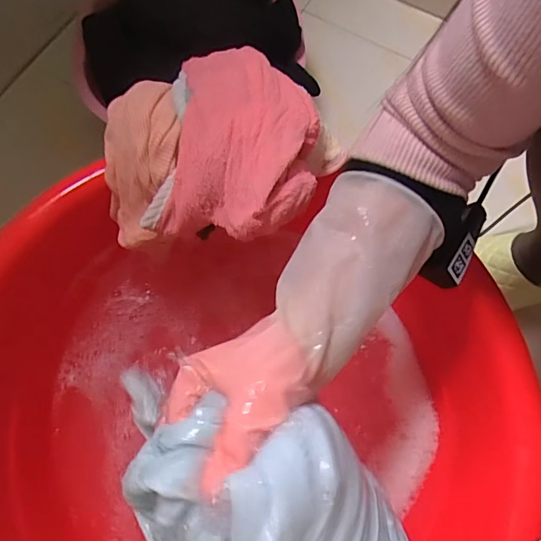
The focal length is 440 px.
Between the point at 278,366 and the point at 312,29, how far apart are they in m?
0.687

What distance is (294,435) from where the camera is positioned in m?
0.234

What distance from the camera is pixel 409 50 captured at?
0.754 meters

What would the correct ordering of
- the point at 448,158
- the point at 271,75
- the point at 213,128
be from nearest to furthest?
1. the point at 448,158
2. the point at 213,128
3. the point at 271,75

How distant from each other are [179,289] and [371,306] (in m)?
0.314

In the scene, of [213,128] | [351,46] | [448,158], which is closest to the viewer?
[448,158]

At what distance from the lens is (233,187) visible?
1.259 feet

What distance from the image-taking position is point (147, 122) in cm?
40.5

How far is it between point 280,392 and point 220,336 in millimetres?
307

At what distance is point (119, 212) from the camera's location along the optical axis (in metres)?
0.448

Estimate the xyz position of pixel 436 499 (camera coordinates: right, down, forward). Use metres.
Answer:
(0.168, 0.232, 0.454)

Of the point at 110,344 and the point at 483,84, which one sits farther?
the point at 110,344

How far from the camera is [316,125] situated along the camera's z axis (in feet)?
1.333

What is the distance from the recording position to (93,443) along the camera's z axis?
20.49 inches

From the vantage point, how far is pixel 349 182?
0.321 metres

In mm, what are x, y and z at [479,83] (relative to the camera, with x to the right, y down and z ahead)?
(117, -105, 246)

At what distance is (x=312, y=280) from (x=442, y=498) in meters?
0.302

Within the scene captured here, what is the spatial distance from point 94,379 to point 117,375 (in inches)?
1.21

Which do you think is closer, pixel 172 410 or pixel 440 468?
pixel 172 410

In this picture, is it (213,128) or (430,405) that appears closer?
(213,128)

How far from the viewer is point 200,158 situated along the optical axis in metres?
0.378

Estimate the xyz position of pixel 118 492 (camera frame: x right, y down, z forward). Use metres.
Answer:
(-0.168, 0.245, 0.494)

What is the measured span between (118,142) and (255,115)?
0.462 ft
